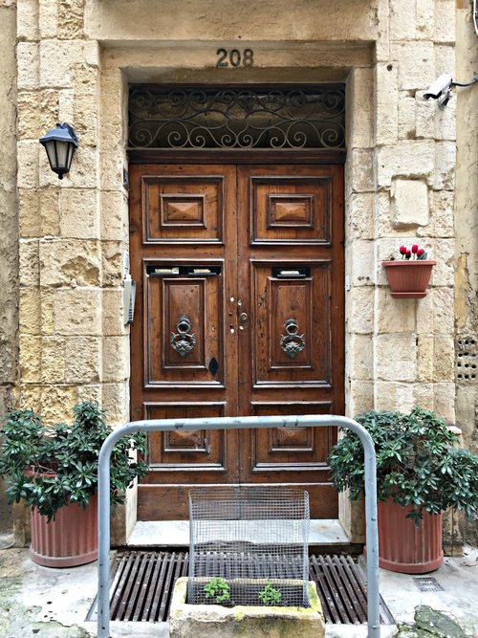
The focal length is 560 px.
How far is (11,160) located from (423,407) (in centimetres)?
351

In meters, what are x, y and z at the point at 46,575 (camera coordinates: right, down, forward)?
(-1.27, 1.69, 3.68)

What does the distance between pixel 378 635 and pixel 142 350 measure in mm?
2577

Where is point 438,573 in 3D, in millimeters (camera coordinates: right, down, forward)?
(1336, 1705, 3740)

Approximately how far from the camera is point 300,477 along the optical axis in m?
4.48

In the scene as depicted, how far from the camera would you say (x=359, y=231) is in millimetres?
4133

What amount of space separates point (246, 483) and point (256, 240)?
195 cm

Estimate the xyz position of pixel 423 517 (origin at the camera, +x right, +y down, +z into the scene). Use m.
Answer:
(1.22, 1.30, 3.68)

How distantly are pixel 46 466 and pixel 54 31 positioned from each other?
3043 millimetres

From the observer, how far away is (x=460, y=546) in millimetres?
4031

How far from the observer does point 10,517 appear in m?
4.24

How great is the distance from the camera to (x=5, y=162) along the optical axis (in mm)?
4117

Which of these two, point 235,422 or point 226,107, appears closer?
point 235,422

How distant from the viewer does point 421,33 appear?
13.1ft

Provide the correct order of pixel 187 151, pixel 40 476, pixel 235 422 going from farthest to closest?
pixel 187 151, pixel 40 476, pixel 235 422

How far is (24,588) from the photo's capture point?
11.5 ft

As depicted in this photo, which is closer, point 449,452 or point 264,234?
point 449,452

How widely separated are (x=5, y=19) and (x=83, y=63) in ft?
2.34

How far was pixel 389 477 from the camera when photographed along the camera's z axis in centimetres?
354

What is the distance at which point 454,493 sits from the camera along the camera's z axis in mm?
3457

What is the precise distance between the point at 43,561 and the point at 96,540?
366 mm

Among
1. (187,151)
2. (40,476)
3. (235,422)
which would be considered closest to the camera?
(235,422)

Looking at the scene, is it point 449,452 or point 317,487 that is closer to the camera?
point 449,452
